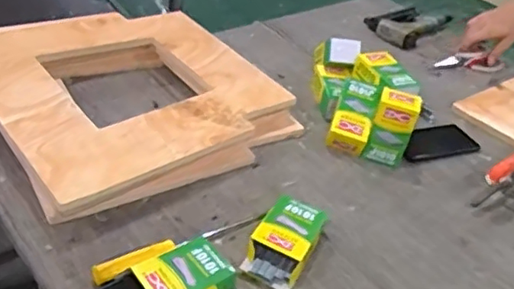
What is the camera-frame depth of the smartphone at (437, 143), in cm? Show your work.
Opposite edges: (403, 156), (479, 145)
Actual span across the line of sight ≈ 14.4 cm
Span in pixels = √((479 - 403)² + (156 - 145)²) = 77 px
Focal length ≈ 600 px
Distance = focal length · actual span / span in pixels = 600 · 14.4 / 77 = 112.2 cm
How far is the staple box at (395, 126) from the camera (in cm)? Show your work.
Opposite edges: (404, 92), (380, 163)
Actual span across the line of sight ≈ 12.8 cm
Span in pixels = √((404 - 380)² + (163 - 92)²) = 75 px
Distance = focal length · actual span / span in pixels = 600 · 12.8 / 75 = 102.4 cm
